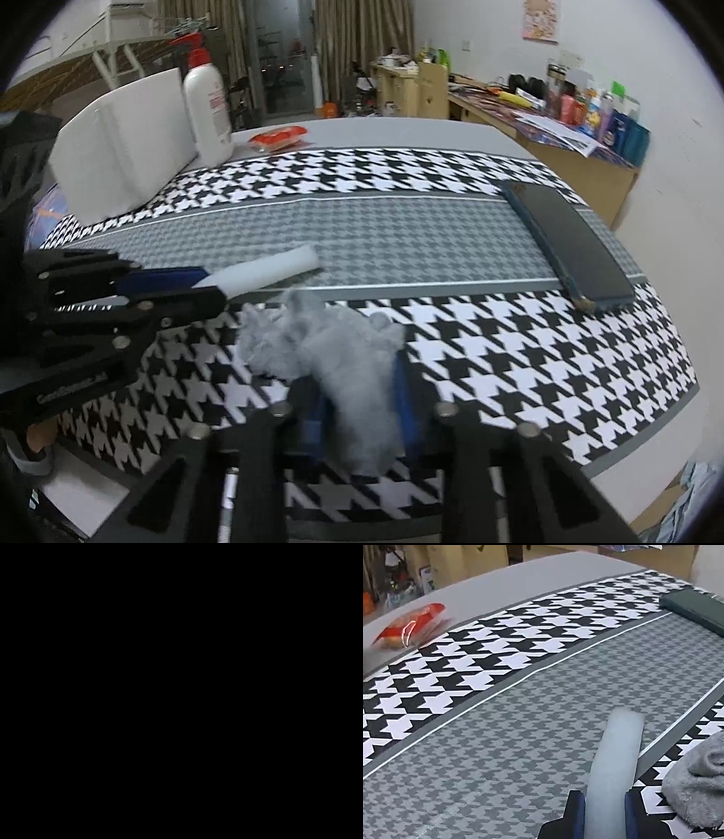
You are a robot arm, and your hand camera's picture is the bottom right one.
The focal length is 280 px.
[INFO] Distance (pixel (494, 557), the white foam roll located at (612, 787)): 1027 mm
[INFO] farther item, the white foam roll located at (612, 787) vs pixel (373, 767): Pixel (373, 767)
[INFO] distance from camera to pixel (433, 594): 399 mm
[INFO] 3D distance between pixel (476, 571) and pixel (433, 594): 827 mm
[INFO] pixel (543, 677) camera distance: 212 mm
[INFO] lens-to-pixel (620, 735) distance: 148 mm
[INFO] distance camera to pixel (627, 741): 144 mm
[INFO] pixel (476, 571) z-depth: 1127 mm
